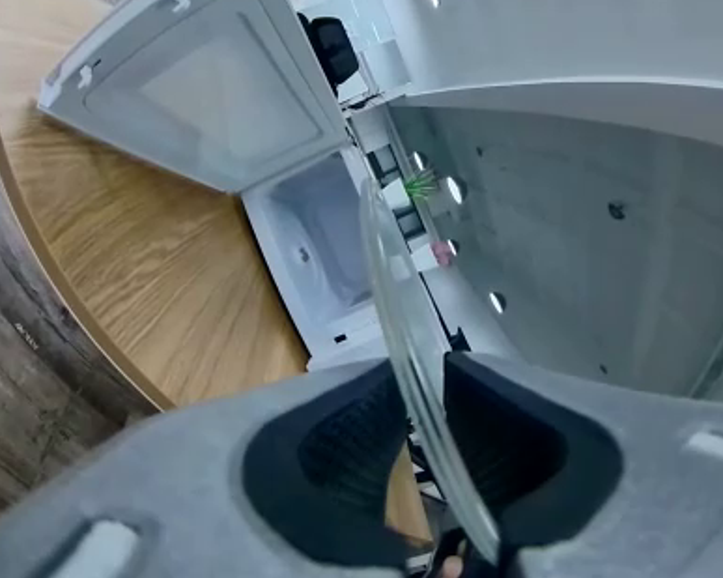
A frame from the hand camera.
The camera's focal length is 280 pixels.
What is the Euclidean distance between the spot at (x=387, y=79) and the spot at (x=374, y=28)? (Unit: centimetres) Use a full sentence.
The actual distance between the spot at (x=387, y=79) and the spot at (x=374, y=28) is close to 92 cm.
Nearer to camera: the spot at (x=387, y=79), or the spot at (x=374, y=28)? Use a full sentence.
Between the spot at (x=387, y=79) and the spot at (x=374, y=28), the one closer to the camera is the spot at (x=374, y=28).
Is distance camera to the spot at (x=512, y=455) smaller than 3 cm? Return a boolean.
false
